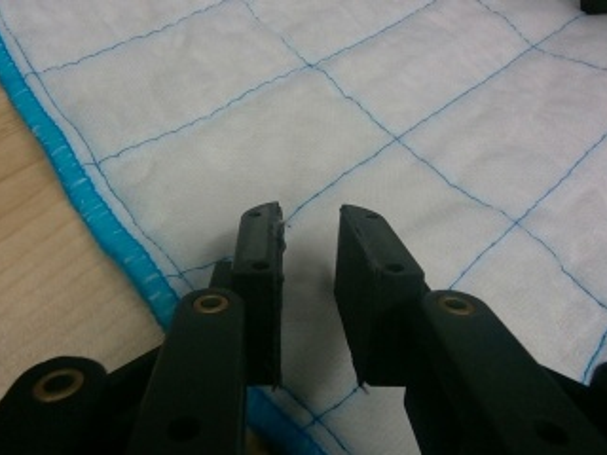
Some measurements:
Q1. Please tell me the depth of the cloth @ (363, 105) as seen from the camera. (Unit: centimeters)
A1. Its depth is about 15.2 centimeters.

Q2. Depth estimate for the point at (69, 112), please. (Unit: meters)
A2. It's 0.127 meters away.

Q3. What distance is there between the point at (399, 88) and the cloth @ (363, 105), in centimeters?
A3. Estimated: 1.9 centimeters.

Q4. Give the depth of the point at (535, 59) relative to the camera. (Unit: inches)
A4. It's 7.3 inches away.

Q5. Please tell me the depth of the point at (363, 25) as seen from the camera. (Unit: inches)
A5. Its depth is about 7.0 inches.

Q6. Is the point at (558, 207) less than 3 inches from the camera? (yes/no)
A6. No.

